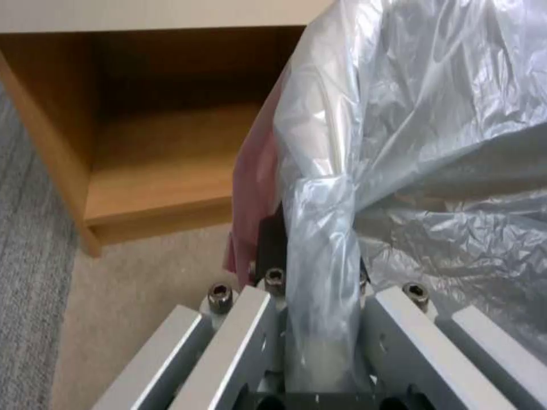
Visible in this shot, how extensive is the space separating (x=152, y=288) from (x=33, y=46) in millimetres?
271

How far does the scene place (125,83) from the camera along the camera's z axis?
57.4cm

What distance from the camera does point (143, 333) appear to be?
15.47 inches

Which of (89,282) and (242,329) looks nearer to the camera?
(242,329)

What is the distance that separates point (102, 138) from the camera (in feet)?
1.580

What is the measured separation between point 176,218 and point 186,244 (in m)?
0.037

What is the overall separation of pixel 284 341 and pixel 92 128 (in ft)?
1.649

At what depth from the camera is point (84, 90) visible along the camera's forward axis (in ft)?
1.474

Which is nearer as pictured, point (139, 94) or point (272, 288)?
point (272, 288)

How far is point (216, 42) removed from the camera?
0.594 meters

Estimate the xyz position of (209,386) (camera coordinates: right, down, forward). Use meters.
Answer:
(-0.015, 0.032, 0.064)

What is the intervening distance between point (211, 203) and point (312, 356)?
375 mm

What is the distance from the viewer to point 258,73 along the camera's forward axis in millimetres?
648

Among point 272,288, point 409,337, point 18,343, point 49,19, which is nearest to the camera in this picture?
point 409,337

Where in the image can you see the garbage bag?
[427,142]

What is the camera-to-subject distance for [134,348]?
38.2cm

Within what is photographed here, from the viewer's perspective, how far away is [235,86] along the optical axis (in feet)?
2.001

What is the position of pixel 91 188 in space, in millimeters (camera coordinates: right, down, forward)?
(-280, -18, 424)
